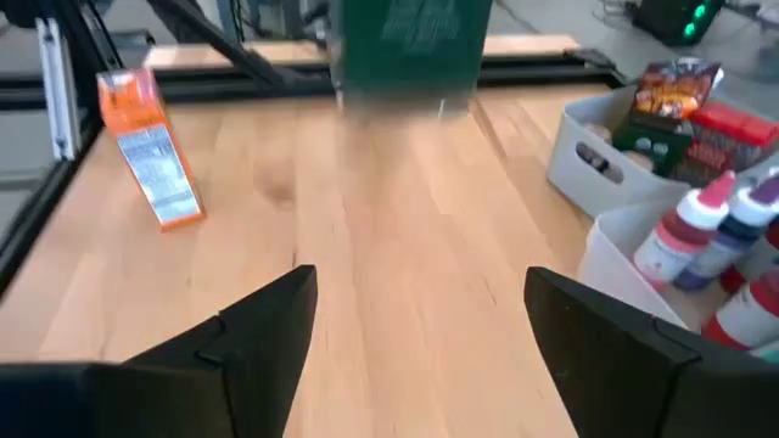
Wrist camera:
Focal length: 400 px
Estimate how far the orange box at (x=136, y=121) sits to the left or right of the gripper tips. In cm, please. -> Left 20.1 centimeters
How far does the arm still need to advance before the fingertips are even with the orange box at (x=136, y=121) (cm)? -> 20.8 centimeters
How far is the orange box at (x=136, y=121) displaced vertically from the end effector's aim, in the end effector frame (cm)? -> Up 1.9 centimeters
